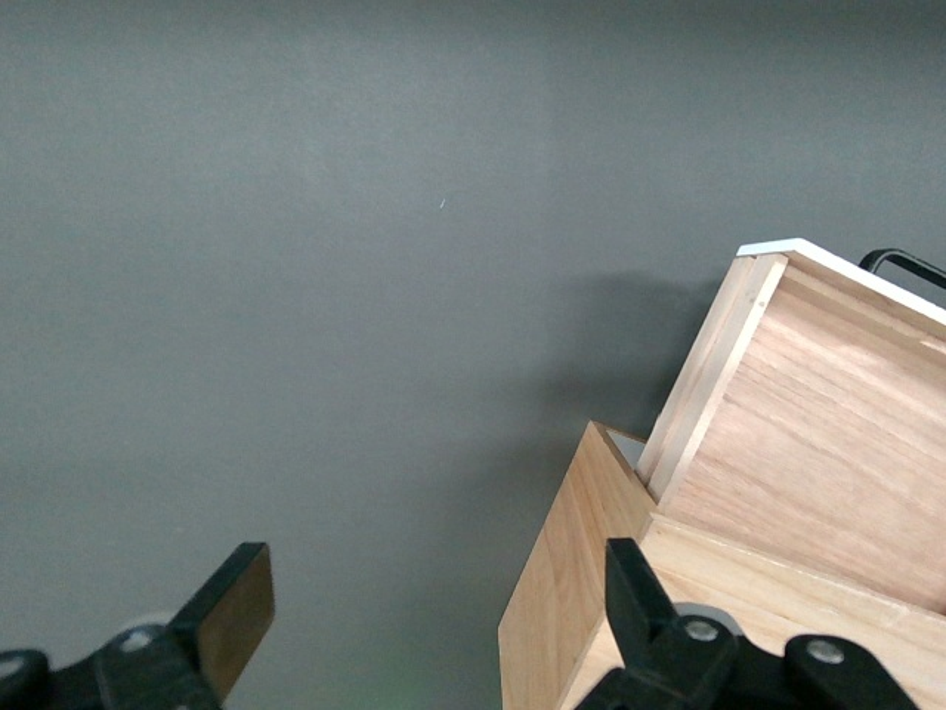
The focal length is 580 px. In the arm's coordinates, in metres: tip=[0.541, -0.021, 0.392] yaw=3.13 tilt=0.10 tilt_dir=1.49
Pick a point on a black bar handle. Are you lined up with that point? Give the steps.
Black bar handle: pixel (918, 266)
Spot straight below the gripper: (469, 348)
Gap right in the picture ≈ 0.335 m
Gap up in the picture ≈ 0.077 m
Picture right, in the arm's axes = (cos(yaw), sin(yaw)) = (cos(3.13), sin(3.13)) = (-1.000, 0.012)
Picture up, in the arm's axes = (-sin(yaw), cos(yaw)) = (-0.012, -1.000)
Move = gap right · picture right + gap up · picture up = 0.335 · (-1.000, 0.012) + 0.077 · (-0.012, -1.000) = (-0.336, -0.073) m
Target = tip + move = (0.541, -0.021) + (-0.336, -0.073) = (0.205, -0.094) m
Distance to move = √((-0.336)² + (-0.073)²) = 0.344 m
Lined up (within 0.02 m)? 0.344 ≥ 0.02, so no
